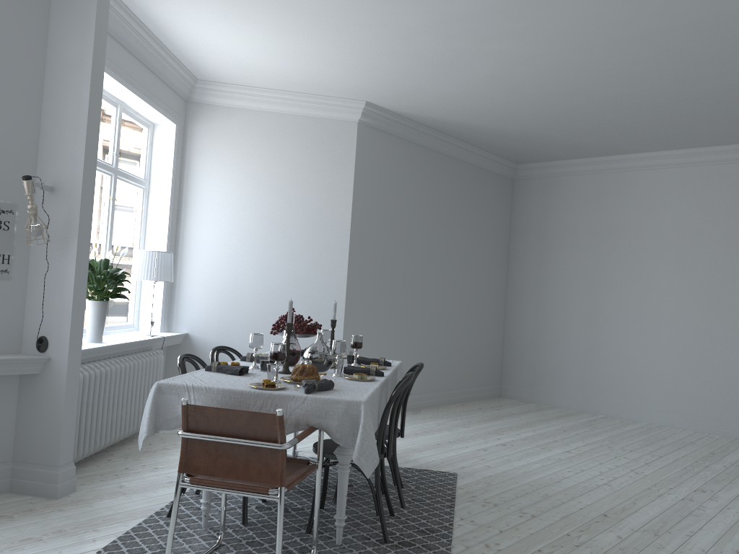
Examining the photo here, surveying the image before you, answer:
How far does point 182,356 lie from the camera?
3811 millimetres

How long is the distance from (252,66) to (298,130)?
3.14 feet

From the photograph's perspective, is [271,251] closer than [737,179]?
Yes

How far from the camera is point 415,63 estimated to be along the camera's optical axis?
216 inches

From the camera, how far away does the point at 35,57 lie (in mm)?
3906

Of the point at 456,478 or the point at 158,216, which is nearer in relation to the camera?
the point at 456,478

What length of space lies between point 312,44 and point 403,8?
1.04 m

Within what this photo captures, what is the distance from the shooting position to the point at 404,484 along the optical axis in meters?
4.55

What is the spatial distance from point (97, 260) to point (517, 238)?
604 centimetres

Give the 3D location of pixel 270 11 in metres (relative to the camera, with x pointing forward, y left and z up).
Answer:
(4.67, 0.72, 1.93)

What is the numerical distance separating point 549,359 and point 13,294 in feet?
22.4

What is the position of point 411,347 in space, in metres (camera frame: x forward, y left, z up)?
(7.62, -0.50, -0.84)

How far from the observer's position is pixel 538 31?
15.4ft

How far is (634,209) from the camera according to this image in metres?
8.17

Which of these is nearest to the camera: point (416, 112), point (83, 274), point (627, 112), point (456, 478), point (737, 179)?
point (83, 274)

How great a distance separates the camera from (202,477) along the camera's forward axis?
2843 mm

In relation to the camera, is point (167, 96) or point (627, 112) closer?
point (167, 96)

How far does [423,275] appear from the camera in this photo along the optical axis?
775 cm

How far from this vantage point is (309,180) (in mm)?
6666

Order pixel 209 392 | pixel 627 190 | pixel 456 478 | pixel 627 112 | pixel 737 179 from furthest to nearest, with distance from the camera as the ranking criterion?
pixel 627 190 → pixel 737 179 → pixel 627 112 → pixel 456 478 → pixel 209 392

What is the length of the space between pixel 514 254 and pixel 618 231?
151 cm

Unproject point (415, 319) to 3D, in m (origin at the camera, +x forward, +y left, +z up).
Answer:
(7.65, -0.55, -0.50)

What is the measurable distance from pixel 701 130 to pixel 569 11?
337 centimetres
